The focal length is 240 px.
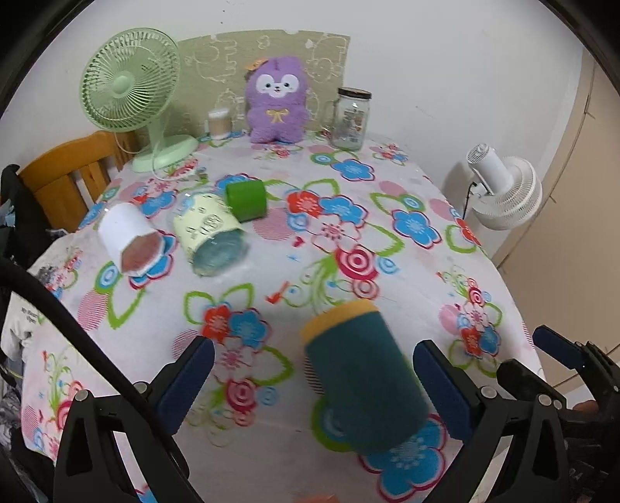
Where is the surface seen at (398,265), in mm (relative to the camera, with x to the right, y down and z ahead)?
(105, -6, 275)

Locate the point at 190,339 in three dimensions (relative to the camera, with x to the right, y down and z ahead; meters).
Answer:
(-0.114, 0.065, 0.196)

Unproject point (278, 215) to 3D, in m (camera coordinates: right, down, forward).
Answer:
(-0.045, -0.074, 0.315)

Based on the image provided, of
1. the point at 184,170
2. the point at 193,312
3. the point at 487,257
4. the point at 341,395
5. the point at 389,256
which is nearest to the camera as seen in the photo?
the point at 341,395

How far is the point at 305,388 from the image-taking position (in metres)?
0.181

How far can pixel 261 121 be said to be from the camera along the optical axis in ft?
1.426

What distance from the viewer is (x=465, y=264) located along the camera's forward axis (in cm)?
29.1

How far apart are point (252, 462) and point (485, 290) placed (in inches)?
13.16

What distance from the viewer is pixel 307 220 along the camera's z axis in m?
0.311

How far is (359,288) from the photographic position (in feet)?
0.819

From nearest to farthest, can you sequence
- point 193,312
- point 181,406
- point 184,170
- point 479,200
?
point 181,406, point 193,312, point 184,170, point 479,200

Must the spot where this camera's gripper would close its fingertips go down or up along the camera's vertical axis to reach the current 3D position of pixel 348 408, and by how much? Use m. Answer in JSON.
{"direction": "down", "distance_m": 0.054}

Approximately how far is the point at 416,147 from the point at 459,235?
18.11 inches

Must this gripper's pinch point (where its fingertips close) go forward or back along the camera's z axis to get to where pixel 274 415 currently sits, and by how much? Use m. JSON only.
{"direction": "forward", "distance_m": 0.033}

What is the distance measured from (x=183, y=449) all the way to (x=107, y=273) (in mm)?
239

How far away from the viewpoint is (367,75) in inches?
17.70

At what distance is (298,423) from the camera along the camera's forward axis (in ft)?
0.530

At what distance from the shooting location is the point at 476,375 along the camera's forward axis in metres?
0.189

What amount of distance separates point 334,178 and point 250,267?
0.235m

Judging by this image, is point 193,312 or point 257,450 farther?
point 193,312

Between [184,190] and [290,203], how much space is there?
0.617ft

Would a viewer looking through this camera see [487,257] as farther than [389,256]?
Yes

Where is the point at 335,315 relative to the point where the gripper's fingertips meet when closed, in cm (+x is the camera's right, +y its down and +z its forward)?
(1.7, -0.3, 3.4)

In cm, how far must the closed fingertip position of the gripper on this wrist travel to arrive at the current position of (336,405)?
6.1

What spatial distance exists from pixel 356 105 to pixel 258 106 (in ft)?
0.690

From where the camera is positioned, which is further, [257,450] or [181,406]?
[257,450]

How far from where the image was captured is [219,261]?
23.4cm
